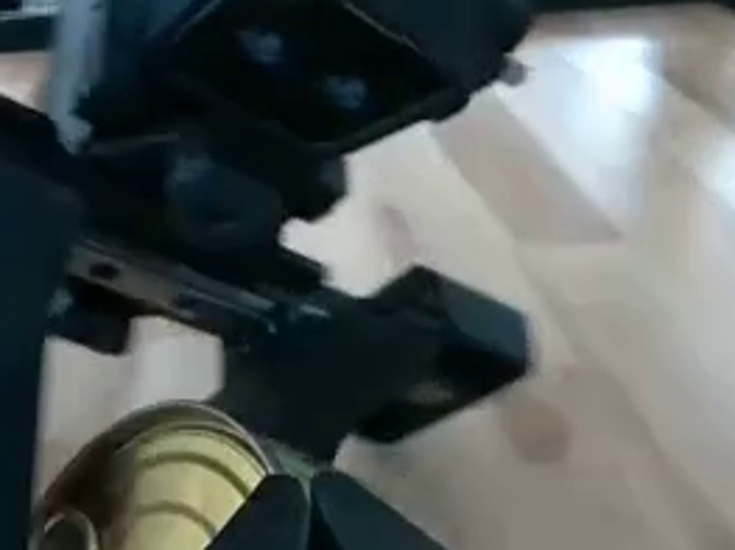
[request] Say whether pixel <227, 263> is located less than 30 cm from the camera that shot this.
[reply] yep
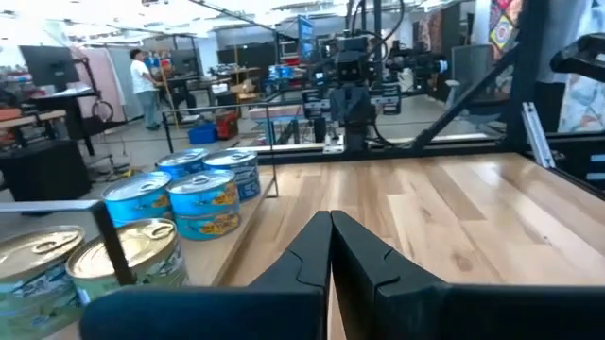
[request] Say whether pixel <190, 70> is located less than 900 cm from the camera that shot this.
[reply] yep
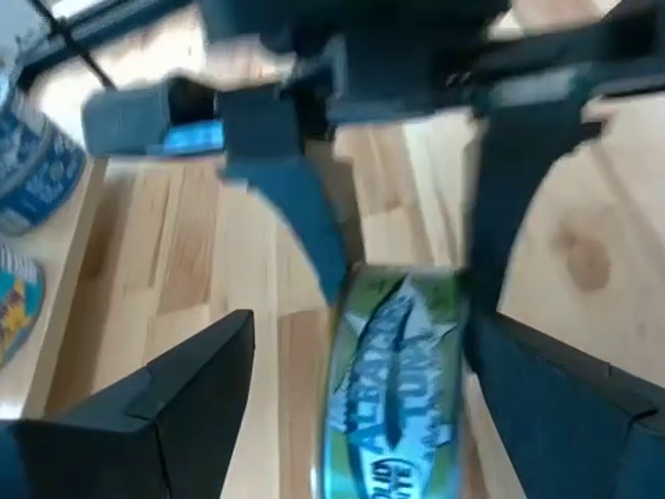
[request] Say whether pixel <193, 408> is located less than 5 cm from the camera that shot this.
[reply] nope
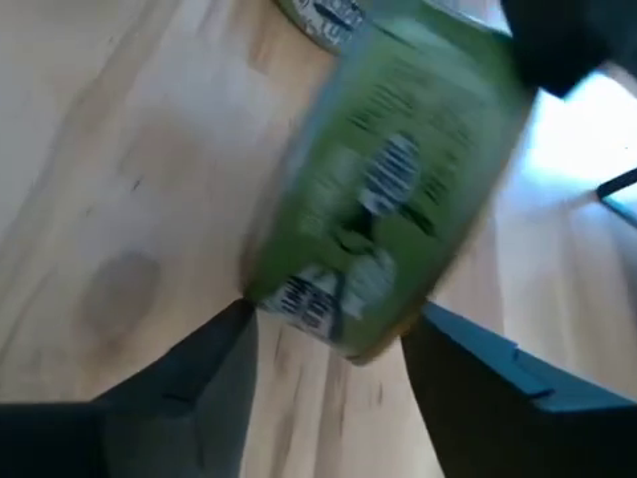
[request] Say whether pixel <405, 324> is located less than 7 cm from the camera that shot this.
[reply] nope
